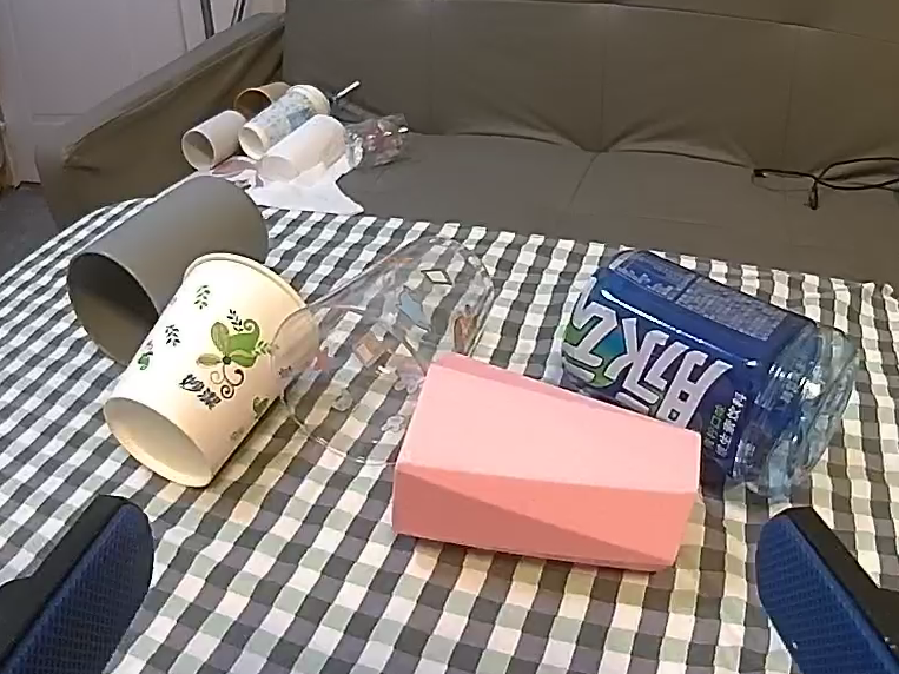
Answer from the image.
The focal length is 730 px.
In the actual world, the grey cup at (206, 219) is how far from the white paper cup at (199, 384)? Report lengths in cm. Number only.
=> 12.6
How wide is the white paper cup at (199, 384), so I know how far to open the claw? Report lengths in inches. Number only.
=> 2.3
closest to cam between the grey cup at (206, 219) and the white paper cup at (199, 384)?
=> white paper cup
